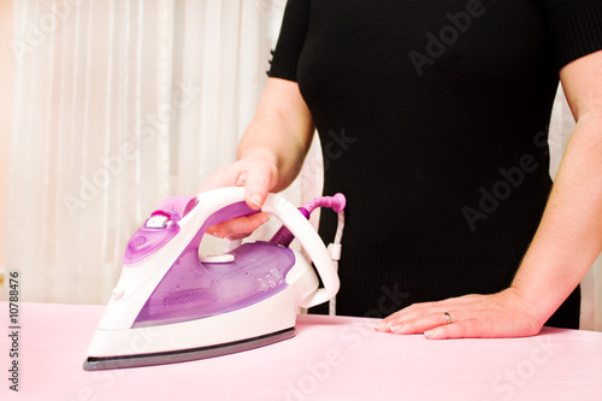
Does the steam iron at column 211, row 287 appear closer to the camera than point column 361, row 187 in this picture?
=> yes
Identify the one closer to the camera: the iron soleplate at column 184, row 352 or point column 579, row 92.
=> That would be the iron soleplate at column 184, row 352.
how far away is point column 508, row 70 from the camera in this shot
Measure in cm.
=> Somewhere near 93.1 centimetres.
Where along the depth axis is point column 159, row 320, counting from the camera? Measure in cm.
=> I'd estimate 74.0 centimetres.
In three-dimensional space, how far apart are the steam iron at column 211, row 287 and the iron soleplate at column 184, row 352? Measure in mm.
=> About 80 millimetres apart.
